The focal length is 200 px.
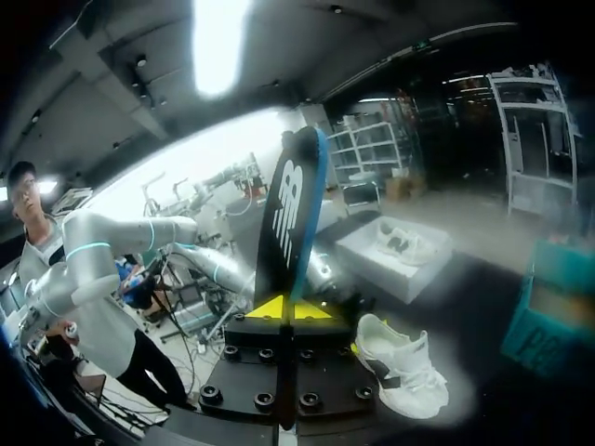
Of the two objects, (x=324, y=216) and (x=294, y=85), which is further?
(x=294, y=85)

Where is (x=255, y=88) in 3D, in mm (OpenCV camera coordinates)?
(-907, -3434, 4015)

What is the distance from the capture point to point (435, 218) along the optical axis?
2132mm

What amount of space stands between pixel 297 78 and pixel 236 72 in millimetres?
1810

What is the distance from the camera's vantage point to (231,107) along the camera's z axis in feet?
13.60

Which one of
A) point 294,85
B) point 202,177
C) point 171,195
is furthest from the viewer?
point 294,85

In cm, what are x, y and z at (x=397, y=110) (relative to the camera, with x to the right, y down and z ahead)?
(178.2, -193.5, 252.7)

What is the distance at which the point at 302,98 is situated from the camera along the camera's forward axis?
463.9 cm

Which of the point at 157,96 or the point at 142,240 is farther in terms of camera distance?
the point at 157,96

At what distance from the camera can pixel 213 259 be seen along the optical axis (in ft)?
1.93

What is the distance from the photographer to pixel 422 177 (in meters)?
2.91

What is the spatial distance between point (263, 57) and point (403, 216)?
3689mm

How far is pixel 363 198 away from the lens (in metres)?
1.74

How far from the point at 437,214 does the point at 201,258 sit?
9.394ft

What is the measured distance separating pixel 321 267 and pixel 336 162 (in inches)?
198.06

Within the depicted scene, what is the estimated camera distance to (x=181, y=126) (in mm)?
3835

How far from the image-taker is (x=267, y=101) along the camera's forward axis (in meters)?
4.40
